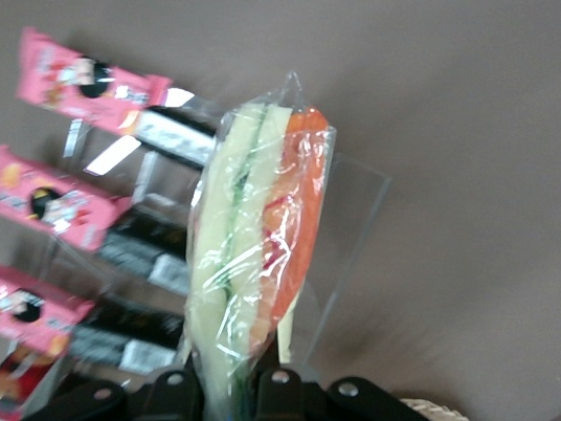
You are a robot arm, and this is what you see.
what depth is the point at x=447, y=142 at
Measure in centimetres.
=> 39.5 centimetres
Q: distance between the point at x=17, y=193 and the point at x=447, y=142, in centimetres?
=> 38.9 centimetres
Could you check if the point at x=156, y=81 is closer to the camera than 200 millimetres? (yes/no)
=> no
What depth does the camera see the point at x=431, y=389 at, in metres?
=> 0.457 metres
